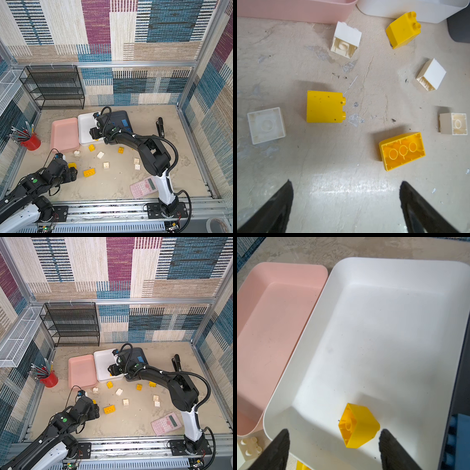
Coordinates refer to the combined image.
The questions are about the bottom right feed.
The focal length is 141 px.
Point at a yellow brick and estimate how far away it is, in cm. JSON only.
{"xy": [358, 425], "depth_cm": 14.8}
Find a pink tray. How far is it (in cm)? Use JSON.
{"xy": [267, 334], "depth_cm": 27.6}
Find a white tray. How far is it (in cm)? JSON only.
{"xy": [385, 334], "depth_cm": 20.9}
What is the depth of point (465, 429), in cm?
12.6
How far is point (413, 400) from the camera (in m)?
0.171
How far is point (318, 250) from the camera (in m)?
0.321
